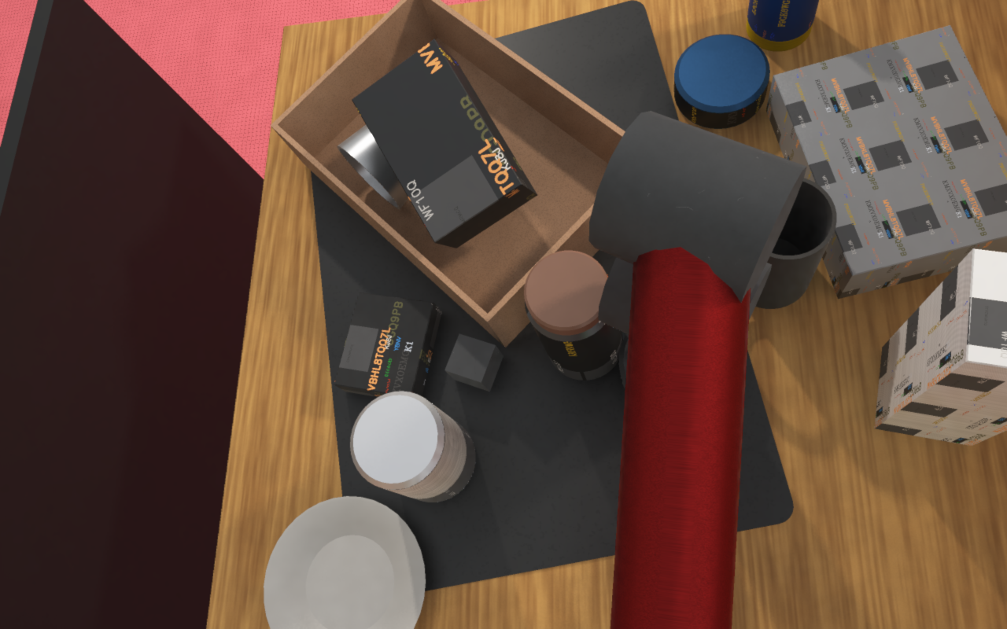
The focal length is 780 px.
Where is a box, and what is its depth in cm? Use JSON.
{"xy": [898, 158], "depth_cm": 62.9}
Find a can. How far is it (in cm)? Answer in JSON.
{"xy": [411, 448], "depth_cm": 57.4}
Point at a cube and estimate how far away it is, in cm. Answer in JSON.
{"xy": [474, 362], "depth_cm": 66.6}
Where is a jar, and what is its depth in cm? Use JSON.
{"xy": [572, 314], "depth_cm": 54.7}
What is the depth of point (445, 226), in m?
0.639
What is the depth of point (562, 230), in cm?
72.4
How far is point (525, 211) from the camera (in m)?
0.738
